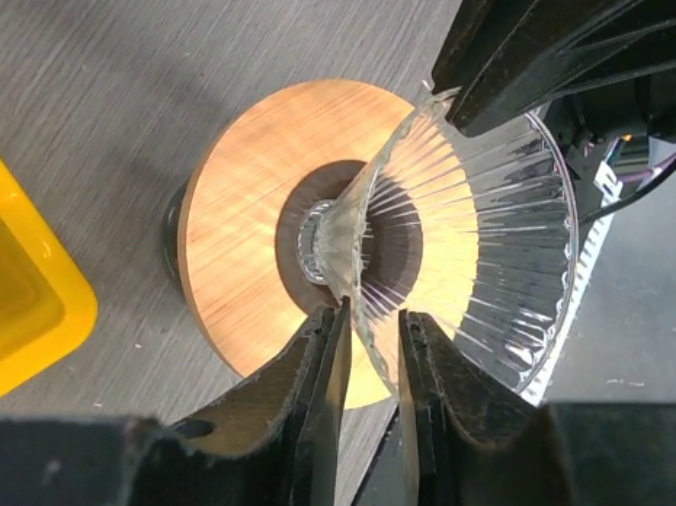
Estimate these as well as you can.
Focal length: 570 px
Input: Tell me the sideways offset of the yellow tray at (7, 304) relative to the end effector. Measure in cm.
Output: left by 17 centimeters
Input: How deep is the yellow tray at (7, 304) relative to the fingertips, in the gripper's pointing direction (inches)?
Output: approximately 3 inches
